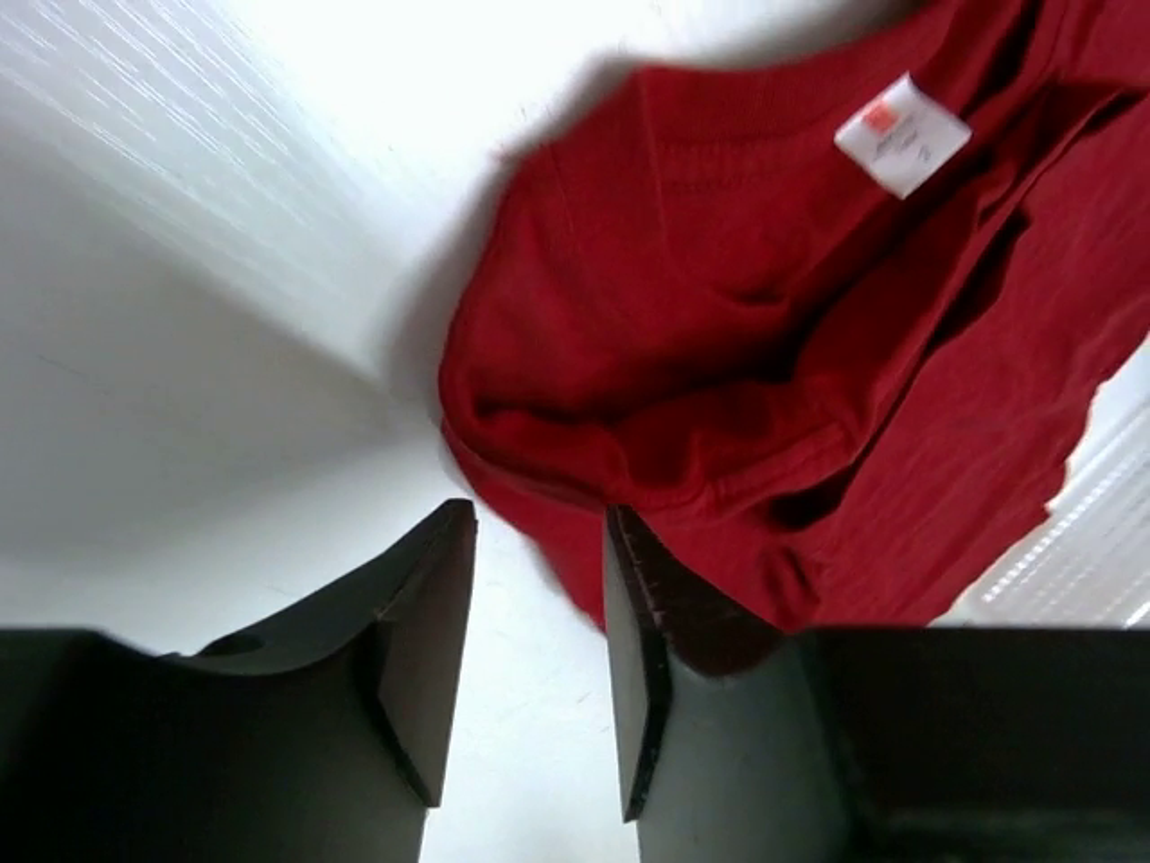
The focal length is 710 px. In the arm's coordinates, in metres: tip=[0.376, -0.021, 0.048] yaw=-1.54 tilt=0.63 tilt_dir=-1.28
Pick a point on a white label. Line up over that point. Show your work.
White label: at (904, 133)
Going straight down, the gripper lands at: (478, 452)
Error right in the image: about 0.120 m
Error up in the image: about 0.052 m
Image right, in the arm's axes = (cos(yaw), sin(yaw)) = (cos(-1.54), sin(-1.54)) = (0.031, -1.000)
Image up, in the arm's axes = (-sin(yaw), cos(yaw)) = (1.000, 0.031)
Move = error right * image right + error up * image up = 0.120 * (0.031, -1.000) + 0.052 * (1.000, 0.031) = (0.056, -0.118) m
New position = tip + move = (0.376, -0.021) + (0.056, -0.118) = (0.432, -0.139) m
Length of the move = sqrt(0.056^2 + (-0.118)^2) = 0.131 m
Lined up before moving (within 0.02 m)? 0.131 >= 0.02, so no
